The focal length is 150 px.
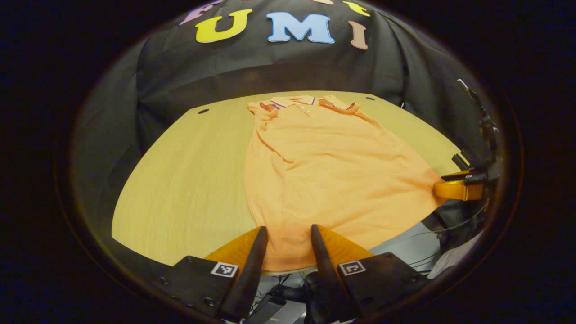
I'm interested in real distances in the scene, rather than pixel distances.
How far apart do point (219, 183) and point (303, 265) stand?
0.625 ft

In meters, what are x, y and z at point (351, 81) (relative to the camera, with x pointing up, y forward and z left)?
(0.621, 0.722, -0.412)

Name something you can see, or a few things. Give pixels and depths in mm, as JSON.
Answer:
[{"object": "orange polo shirt", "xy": [333, 166], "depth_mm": 239}, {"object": "wooden table", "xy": [189, 180], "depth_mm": 231}]

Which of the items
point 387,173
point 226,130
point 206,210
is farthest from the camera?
point 226,130

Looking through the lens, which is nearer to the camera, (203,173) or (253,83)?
(203,173)

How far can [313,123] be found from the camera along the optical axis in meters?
0.371

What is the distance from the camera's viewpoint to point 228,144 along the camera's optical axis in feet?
1.043

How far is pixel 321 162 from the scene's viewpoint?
0.250 meters

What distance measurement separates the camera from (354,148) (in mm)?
277

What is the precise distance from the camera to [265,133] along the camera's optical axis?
33.4cm

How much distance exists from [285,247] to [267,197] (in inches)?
3.34

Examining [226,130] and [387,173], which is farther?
[226,130]

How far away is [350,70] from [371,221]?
962 mm

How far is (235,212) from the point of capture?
182 mm

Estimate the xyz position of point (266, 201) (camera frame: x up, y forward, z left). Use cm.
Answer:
(-5.7, 19.3, 3.0)

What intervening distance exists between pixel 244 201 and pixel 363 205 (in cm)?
17.0

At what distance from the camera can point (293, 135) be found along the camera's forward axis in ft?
1.068

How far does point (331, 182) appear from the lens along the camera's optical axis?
21.3 centimetres
